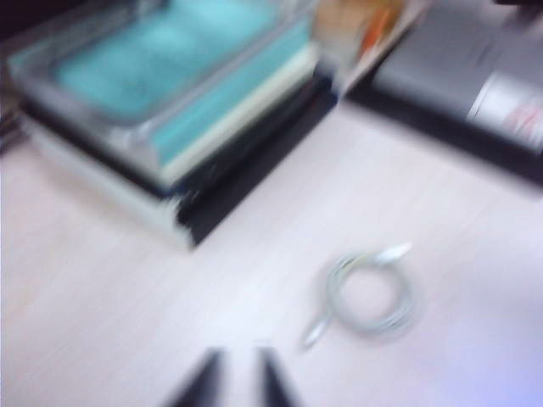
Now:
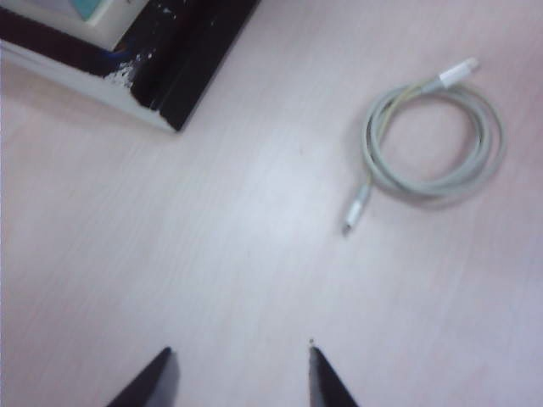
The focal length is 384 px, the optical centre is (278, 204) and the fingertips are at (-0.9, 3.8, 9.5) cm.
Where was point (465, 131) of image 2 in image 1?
[397, 291]
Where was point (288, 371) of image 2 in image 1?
out of view
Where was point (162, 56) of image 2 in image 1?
[202, 195]
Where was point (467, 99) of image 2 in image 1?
[400, 271]
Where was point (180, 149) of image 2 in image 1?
[190, 262]
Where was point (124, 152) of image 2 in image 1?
[146, 255]
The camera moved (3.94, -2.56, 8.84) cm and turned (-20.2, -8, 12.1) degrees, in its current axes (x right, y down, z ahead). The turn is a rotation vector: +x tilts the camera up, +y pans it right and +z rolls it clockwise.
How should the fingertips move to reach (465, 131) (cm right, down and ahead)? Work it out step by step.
Match in image 1: (397, 291)
Lens distortion: small, but the parallax is too slight for a reliable depth
Estimated depth ~ 24.0 cm
Right of the camera = (x - centre x) * depth / focal length = (465 - 278) * 24.0 / 384 = 11.7 cm
Down from the camera = (y - centre y) * depth / focal length = (131 - 204) * 24.0 / 384 = -4.6 cm
Offset = (right, down, depth) - fingertips = (11.7, -4.6, 24.0) - (-0.9, 3.8, 9.5) = (12.6, -8.4, 14.5) cm
Between the fingers? no
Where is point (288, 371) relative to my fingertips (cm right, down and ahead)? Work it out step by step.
Match in image 1: out of view, so can't triangulate
Estimated depth ~ 21.3 cm
Right of the camera = (x - centre x) * depth / focal length = (288 - 278) * 21.3 / 384 = 0.6 cm
Down from the camera = (y - centre y) * depth / focal length = (371 - 204) * 21.3 / 384 = 9.3 cm
Offset = (right, down, depth) - fingertips = (0.6, 9.3, 21.3) - (-0.9, 3.8, 9.5) = (1.5, 5.5, 11.8) cm
Between the fingers? no
